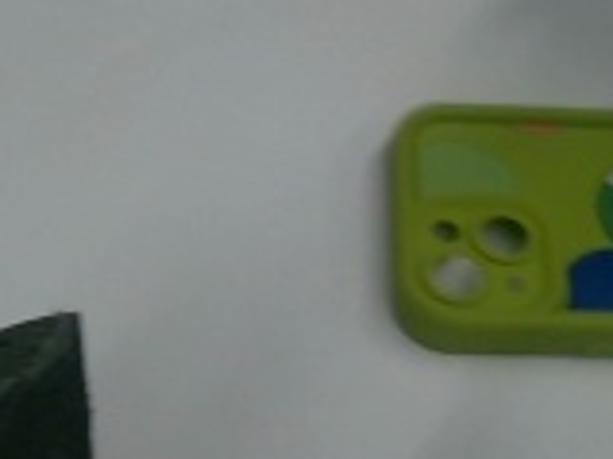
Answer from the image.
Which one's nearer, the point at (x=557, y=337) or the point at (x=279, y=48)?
the point at (x=557, y=337)

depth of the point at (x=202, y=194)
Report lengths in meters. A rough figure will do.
around 0.23 metres

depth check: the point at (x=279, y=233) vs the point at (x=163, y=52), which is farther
the point at (x=163, y=52)

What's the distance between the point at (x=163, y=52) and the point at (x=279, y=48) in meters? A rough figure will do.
around 0.04 metres

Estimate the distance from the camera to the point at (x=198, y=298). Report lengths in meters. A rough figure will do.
around 0.21 metres

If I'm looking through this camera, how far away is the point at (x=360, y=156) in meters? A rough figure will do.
around 0.24 metres

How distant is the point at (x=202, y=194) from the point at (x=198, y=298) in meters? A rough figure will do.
around 0.03 metres

